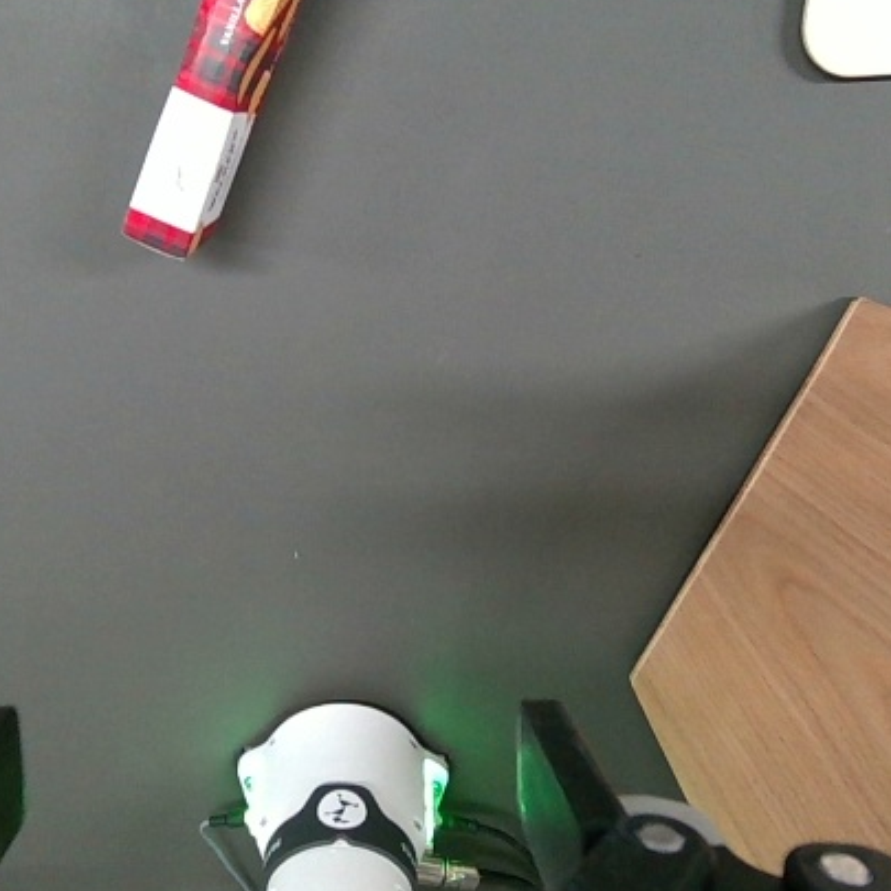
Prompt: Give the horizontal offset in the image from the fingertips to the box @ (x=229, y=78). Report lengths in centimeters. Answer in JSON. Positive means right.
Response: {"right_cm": -4.0}

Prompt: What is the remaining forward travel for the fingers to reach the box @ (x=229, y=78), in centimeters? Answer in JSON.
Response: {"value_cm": 35.0}

